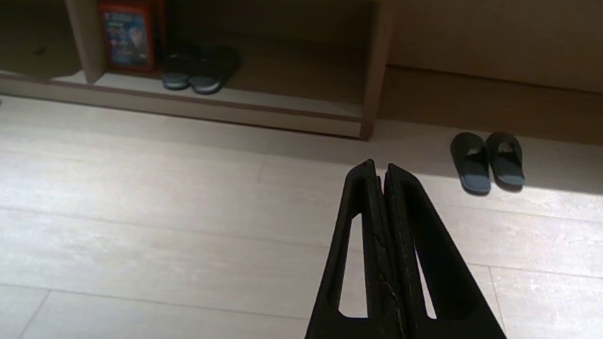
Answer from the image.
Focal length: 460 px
What's the camera depth reading for the spot at pixel (80, 81) (meters)?
Answer: approximately 1.39 m
Which one is less deep in the scene, the spot at pixel (572, 26) or the spot at pixel (57, 144)?
Answer: the spot at pixel (57, 144)
From where this photo was taken, how far away is the spot at pixel (180, 325) (meters)?
Answer: approximately 0.86 m
Depth-wise, which is further back, the spot at pixel (9, 150) or the spot at pixel (38, 9)?
Answer: the spot at pixel (38, 9)
How far away does the spot at pixel (307, 187) sit from the point where this was shot (meters)?
Answer: approximately 1.20 m
Judging from the image, how far is the spot at pixel (180, 325) from the spot at pixel (57, 144) (meters)?
Answer: approximately 0.68 m
Give the 3D distance separating the spot at pixel (80, 81) and the spot at pixel (307, 187). (Unit: meters)
Answer: approximately 0.74 m
